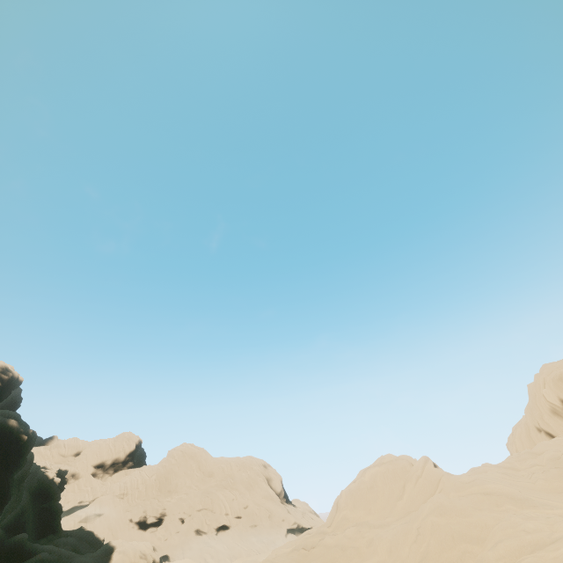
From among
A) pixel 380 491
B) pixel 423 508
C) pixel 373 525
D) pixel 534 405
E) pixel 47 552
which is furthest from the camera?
pixel 47 552

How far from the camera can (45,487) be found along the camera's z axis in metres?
42.7

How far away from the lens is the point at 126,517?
6291cm

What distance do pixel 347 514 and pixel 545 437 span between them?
20319 millimetres

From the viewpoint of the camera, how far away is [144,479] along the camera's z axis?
7350 centimetres

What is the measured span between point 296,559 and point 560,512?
16043 mm

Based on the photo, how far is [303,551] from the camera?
20.2 m

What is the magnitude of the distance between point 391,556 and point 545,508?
25.8 feet

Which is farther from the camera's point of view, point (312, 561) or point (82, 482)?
point (82, 482)

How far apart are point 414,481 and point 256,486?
63480mm

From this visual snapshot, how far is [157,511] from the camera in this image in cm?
6362

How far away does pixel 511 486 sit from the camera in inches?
579

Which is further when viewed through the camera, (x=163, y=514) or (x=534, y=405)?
(x=163, y=514)

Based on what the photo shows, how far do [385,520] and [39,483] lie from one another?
51.7 meters

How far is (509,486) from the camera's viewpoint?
14602 millimetres

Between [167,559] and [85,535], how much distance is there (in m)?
23.9

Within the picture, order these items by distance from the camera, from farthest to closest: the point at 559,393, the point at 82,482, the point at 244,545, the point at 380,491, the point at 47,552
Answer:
1. the point at 82,482
2. the point at 244,545
3. the point at 47,552
4. the point at 559,393
5. the point at 380,491

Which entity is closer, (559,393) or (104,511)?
(559,393)

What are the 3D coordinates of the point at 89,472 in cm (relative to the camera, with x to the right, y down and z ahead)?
(-5172, 5149, 7575)

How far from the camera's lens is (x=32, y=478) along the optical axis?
39969mm

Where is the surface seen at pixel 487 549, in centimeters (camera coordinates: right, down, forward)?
(829, 1076, 1131)

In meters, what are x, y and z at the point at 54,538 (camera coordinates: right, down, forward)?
(-31.50, 35.65, 39.00)

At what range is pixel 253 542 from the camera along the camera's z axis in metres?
56.3
